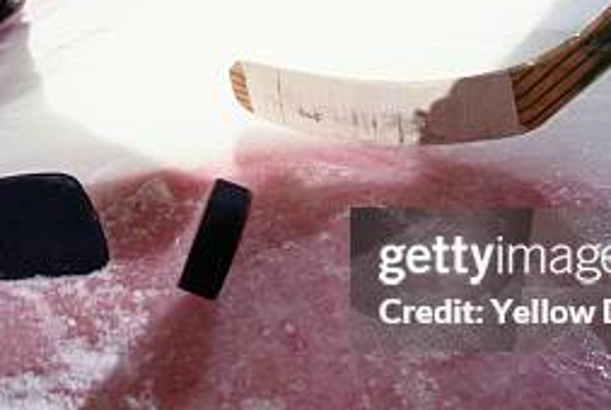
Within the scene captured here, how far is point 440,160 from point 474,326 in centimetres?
17

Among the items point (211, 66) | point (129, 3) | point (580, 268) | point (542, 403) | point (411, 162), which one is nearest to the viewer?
point (542, 403)

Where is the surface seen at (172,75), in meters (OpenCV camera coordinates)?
(-0.16, -0.16, 0.77)

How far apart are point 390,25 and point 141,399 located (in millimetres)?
558

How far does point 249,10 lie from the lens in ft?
2.99

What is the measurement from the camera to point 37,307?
48 centimetres

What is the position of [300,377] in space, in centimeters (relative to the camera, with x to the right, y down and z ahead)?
(-1, 10, 41)

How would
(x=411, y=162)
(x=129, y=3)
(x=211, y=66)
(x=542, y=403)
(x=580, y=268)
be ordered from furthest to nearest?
(x=129, y=3)
(x=211, y=66)
(x=411, y=162)
(x=580, y=268)
(x=542, y=403)

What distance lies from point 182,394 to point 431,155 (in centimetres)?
29

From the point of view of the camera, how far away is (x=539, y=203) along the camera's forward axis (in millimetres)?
511

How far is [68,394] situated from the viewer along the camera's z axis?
16.5 inches

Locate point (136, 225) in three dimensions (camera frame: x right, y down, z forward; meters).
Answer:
(-0.14, 0.02, 0.55)

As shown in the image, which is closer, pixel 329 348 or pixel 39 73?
pixel 329 348

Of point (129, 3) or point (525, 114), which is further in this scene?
point (129, 3)

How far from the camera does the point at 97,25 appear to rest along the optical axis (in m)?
0.95

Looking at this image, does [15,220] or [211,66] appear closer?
[15,220]

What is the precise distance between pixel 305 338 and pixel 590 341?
16cm

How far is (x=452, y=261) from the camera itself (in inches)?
18.6

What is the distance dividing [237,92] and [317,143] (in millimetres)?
90

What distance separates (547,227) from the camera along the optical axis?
1.61 ft

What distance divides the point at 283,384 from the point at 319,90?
265 mm

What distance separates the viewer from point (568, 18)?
2.51 feet

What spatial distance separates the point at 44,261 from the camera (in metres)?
0.45
